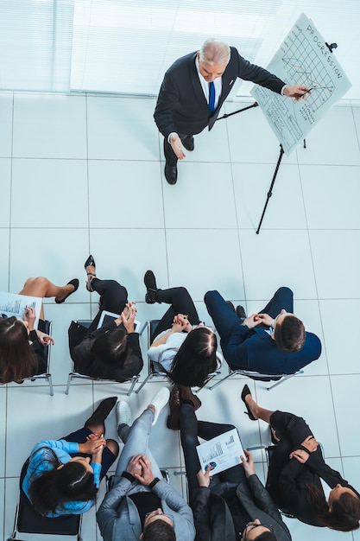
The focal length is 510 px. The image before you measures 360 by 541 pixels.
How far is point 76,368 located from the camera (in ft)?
10.3

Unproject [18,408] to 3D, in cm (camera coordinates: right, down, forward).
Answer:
(-112, 95, 350)

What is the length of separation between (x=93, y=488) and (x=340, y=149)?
358 cm

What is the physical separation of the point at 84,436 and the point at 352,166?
3293 mm

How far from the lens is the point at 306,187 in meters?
4.49

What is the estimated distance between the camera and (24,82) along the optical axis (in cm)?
418

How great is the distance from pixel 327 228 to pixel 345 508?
2.37 m

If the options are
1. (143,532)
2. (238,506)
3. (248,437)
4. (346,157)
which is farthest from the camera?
(346,157)

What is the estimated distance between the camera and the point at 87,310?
380 centimetres

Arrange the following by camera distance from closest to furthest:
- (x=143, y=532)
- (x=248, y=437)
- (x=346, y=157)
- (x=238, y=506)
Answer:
1. (x=143, y=532)
2. (x=238, y=506)
3. (x=248, y=437)
4. (x=346, y=157)

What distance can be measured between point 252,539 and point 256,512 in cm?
35

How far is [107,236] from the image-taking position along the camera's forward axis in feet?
13.2

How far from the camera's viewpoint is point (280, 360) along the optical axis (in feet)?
10.2

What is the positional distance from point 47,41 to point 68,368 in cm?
246

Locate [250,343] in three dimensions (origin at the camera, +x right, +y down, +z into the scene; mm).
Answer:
(440, 453, 3137)

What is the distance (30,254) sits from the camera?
3863 millimetres

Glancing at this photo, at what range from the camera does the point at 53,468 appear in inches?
110

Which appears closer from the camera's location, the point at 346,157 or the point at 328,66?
the point at 328,66

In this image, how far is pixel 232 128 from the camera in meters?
4.54

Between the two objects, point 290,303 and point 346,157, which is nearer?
point 290,303

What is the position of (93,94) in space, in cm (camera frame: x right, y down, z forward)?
(-75, -153, 439)

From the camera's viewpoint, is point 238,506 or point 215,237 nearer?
point 238,506

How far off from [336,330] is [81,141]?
2.62 meters
